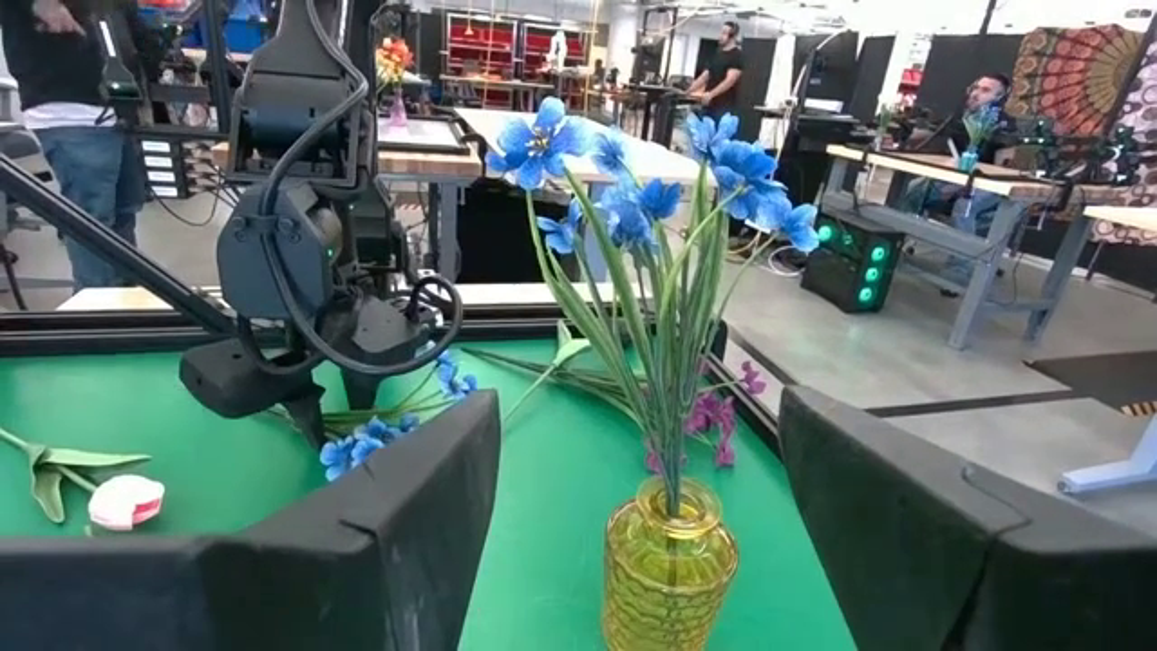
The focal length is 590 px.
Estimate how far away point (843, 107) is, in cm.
363.3
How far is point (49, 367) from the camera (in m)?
0.547
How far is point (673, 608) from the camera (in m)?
0.300
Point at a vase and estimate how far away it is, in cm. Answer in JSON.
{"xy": [669, 561], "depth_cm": 30.1}
